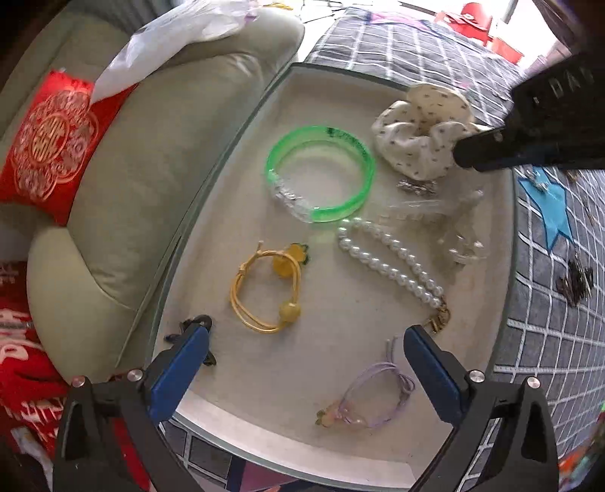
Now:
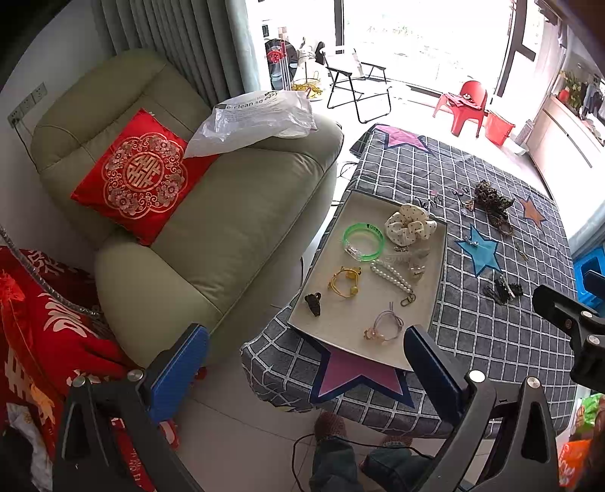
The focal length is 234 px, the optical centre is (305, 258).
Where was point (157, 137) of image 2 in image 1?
[63, 93]
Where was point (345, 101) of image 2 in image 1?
[321, 15]
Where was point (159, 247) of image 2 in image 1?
[72, 226]
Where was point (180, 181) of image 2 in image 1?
[89, 133]
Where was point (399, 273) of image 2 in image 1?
[415, 254]
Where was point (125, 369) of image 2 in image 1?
[67, 385]
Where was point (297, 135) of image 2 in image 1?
[229, 31]
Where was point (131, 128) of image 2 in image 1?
[39, 96]
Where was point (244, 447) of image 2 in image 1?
hidden
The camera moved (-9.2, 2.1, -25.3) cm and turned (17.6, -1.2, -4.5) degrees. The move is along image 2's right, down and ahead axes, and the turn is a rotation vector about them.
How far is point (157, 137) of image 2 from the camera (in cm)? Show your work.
Match in image 1: (63, 93)
Lens distortion: too large to triangulate
Estimated depth ~ 61.6 cm
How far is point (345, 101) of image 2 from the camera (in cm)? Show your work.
Match in image 1: (321, 15)
Lens distortion: too large to triangulate
Estimated depth ~ 182.0 cm
